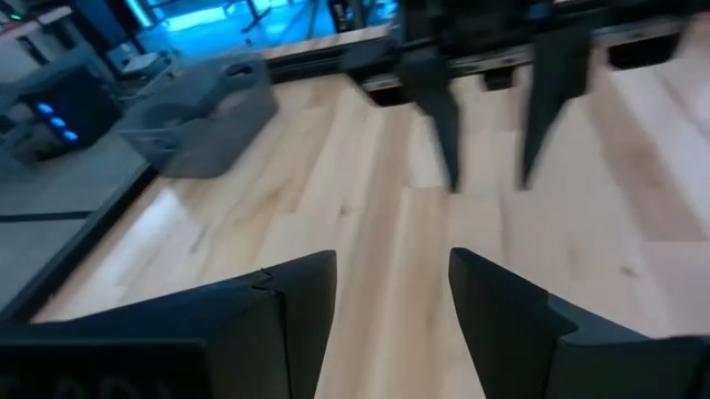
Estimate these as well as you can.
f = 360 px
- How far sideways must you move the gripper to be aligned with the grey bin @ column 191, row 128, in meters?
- Left: 0.207 meters
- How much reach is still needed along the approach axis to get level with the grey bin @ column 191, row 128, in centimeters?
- About 32.6 centimeters
